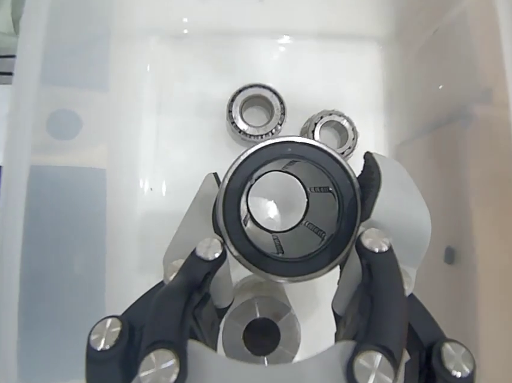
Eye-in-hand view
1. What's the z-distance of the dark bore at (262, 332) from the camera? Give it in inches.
5.4 in
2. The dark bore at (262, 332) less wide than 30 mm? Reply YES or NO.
YES
